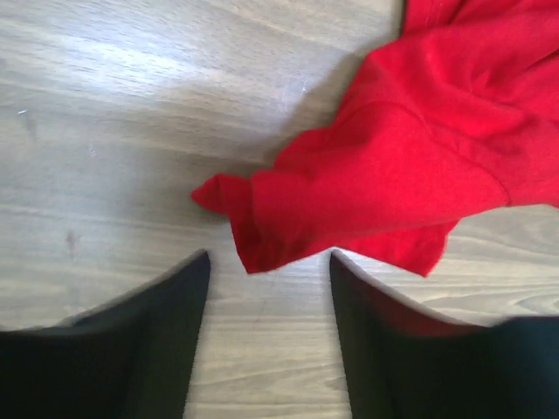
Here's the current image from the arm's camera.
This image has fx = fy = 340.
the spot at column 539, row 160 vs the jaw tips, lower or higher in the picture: Higher.
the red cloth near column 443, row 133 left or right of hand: Right.
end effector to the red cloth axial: 6.2 centimeters.
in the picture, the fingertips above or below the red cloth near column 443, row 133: Below.
